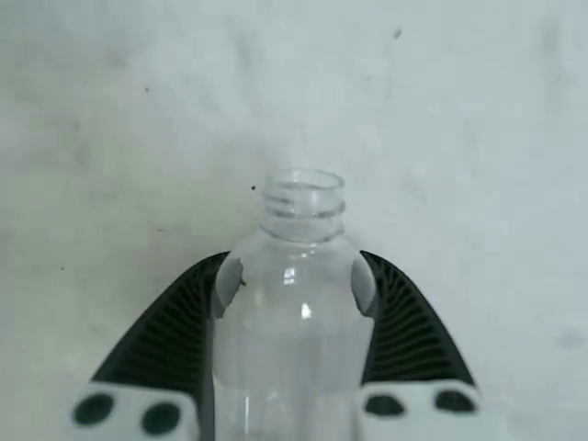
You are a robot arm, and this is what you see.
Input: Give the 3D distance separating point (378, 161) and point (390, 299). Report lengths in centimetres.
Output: roughly 4.7 cm
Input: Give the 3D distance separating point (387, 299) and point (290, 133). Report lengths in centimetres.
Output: roughly 6.0 cm
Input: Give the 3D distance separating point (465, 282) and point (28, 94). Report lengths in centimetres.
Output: roughly 15.6 cm
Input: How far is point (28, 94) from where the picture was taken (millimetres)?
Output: It's 130 mm away.
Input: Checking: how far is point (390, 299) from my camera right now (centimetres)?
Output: 11.0 cm from the camera.
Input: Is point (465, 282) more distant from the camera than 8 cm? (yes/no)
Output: yes
